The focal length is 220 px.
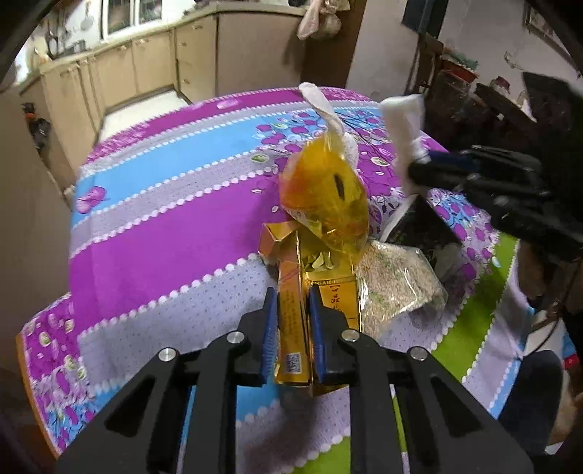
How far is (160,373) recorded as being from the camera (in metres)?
0.053

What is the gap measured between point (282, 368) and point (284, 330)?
2.0 centimetres

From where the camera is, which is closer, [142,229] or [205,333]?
[205,333]

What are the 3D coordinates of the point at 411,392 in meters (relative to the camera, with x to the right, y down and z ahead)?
(0.038, 0.048, 0.051)

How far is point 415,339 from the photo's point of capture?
0.431ft

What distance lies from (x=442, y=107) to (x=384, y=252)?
6.270ft

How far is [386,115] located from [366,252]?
0.103m

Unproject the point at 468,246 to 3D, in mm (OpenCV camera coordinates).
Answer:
(197, 5, 194)

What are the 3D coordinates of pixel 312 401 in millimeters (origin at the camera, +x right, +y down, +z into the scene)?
(11, 92, 104)

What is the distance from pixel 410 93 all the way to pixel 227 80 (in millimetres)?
1253

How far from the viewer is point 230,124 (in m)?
0.261

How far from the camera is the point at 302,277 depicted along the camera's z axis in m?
0.120

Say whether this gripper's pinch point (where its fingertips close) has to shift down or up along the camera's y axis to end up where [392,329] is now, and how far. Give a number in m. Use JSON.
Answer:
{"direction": "down", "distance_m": 0.025}

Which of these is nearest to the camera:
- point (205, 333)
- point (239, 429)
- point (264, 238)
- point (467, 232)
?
point (239, 429)

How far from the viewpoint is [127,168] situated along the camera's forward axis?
19.3 centimetres

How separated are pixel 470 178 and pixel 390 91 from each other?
1.509 metres

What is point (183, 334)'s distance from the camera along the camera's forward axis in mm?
116

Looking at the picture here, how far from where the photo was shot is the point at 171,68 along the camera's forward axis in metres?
1.510

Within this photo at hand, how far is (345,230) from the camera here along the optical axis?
122 mm

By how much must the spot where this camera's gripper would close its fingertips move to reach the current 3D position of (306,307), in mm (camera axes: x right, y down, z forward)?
(7, -1, -21)

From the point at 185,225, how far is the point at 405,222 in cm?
16.9

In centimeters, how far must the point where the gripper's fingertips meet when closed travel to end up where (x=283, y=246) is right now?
3.3

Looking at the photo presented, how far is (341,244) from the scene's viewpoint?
0.124 metres

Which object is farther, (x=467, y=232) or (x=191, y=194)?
(x=467, y=232)

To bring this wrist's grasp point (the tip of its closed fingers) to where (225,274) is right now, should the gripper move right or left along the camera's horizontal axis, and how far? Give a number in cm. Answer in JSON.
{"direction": "left", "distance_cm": 4.5}

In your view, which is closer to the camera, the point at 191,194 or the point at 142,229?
the point at 142,229

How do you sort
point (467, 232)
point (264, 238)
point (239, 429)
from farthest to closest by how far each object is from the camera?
point (467, 232), point (264, 238), point (239, 429)
